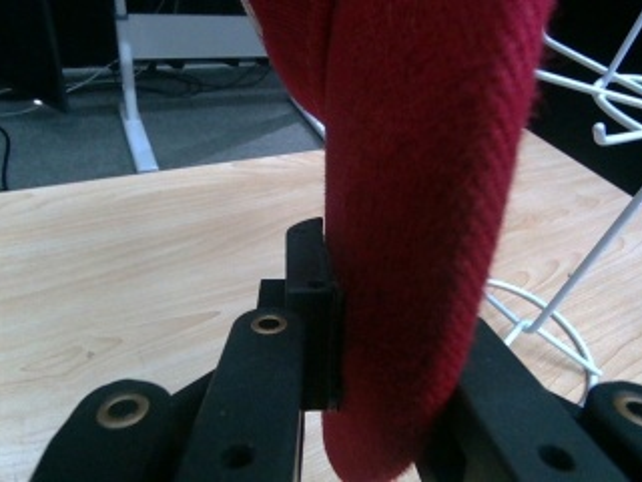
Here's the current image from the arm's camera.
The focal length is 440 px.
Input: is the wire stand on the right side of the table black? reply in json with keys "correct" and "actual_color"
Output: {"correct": false, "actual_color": "white"}
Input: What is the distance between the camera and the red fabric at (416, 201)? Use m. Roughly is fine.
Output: 0.06m.
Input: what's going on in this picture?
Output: a black gripper is holding a piece of red fabric over a light wood table, with a white wire stand off to the right and a carpeted floor with cables in the background.
